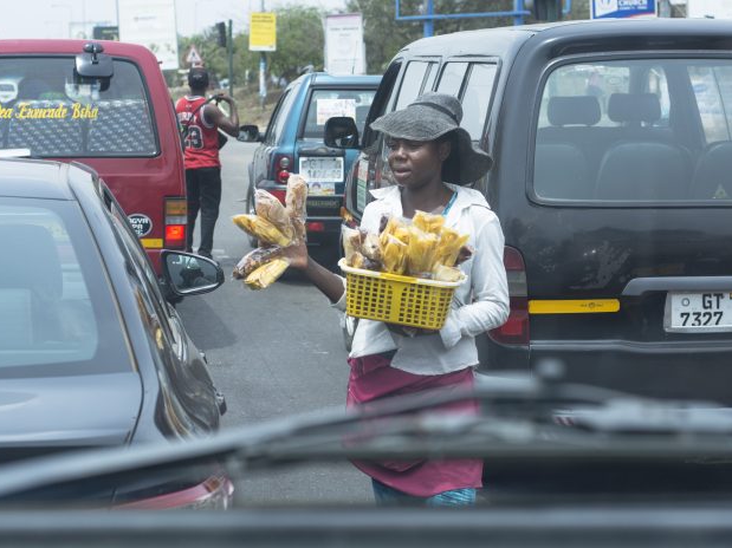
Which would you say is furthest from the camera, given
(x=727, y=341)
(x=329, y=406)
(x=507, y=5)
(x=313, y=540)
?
(x=507, y=5)

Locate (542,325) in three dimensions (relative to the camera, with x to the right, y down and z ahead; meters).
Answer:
(0.64, 0.19, 5.06)

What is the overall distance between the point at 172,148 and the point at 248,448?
7.30 metres

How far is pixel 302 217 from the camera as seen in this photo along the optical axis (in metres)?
4.00

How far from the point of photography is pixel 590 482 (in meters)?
1.74

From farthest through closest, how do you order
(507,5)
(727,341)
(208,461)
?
(507,5), (727,341), (208,461)

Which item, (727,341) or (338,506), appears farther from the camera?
(727,341)

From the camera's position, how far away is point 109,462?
61.5 inches

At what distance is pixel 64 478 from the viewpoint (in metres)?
1.56

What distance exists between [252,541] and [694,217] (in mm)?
4051

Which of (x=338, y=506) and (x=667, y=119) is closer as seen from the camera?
(x=338, y=506)

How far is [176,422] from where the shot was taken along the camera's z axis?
2993 mm

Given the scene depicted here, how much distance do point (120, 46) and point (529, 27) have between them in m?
3.96

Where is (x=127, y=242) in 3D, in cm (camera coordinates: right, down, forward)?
(-68, -9, 395)

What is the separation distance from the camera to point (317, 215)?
12.2 m

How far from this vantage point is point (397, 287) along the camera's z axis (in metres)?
3.79

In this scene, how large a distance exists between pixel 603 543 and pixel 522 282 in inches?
143

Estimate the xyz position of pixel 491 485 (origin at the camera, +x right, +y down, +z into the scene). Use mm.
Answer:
(196, 332, 2167)

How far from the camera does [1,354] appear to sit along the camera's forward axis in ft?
10.6

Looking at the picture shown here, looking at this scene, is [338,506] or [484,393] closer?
[338,506]

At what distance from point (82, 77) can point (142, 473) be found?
758cm

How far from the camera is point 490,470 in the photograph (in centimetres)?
206

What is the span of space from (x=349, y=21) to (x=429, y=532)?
35.6 meters
